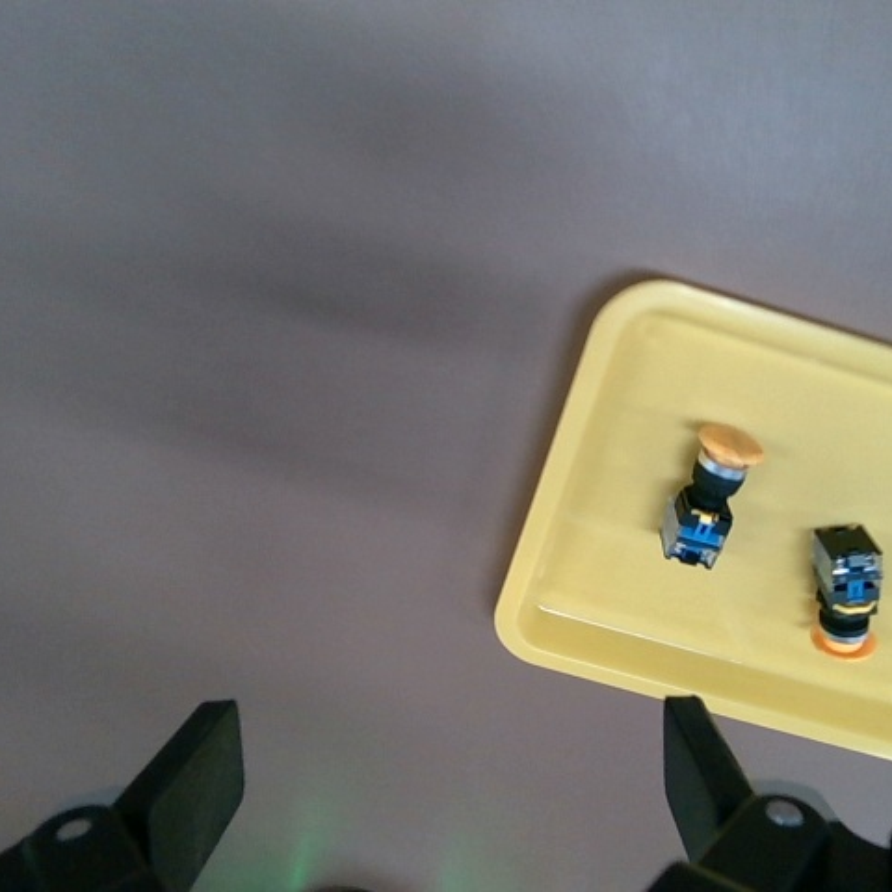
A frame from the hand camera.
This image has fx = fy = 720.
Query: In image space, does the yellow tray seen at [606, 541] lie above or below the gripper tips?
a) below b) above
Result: b
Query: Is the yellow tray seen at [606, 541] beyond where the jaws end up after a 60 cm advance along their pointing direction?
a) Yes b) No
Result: b
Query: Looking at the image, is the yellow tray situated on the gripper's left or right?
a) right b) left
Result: a
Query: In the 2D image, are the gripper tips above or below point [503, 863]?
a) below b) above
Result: b
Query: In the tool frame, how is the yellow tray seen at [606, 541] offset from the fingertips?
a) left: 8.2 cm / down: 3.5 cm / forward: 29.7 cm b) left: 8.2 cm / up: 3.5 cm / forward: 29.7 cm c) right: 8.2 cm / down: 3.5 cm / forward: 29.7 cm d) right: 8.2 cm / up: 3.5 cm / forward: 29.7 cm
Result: c
